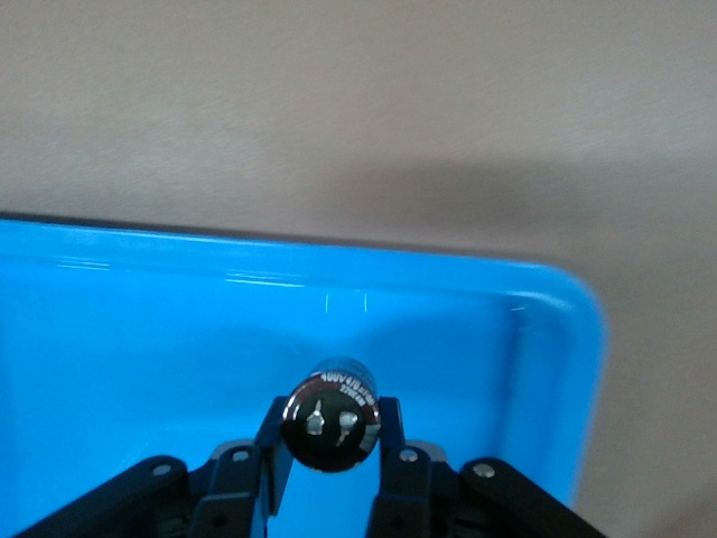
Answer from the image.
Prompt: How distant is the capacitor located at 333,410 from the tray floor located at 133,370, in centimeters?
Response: 14.0 centimeters.

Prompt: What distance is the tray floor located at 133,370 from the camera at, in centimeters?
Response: 21.9 centimeters.

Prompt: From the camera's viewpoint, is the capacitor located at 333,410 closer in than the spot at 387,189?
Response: Yes.

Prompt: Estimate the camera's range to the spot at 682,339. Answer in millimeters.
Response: 218 millimeters.

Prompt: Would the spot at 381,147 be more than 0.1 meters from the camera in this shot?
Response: Yes.

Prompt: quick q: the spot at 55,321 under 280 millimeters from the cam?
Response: Yes.

